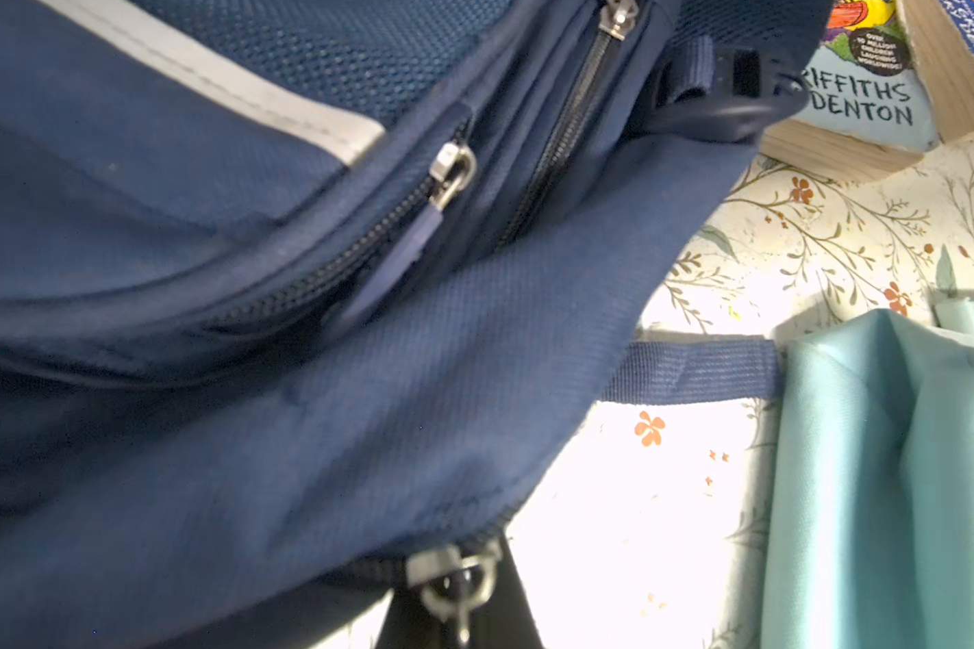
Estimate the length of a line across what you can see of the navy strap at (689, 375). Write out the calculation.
Physical size: about 2.3 cm
Edge pixels: (688, 343), (691, 402)
Size in pixels = sqrt((691 - 688)^2 + (402 - 343)^2) = 59 px
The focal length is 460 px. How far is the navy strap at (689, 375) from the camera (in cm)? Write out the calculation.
Depth = focal length * physical size / size in pixels = 460 * 2.3 / 59 = 17.9 cm
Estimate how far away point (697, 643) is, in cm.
16.9
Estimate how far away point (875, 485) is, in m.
0.18
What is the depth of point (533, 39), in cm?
11.8
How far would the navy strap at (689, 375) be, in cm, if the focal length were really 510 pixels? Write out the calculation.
Depth = focal length * physical size / size in pixels = 510 * 2.3 / 59 = 19.9 cm
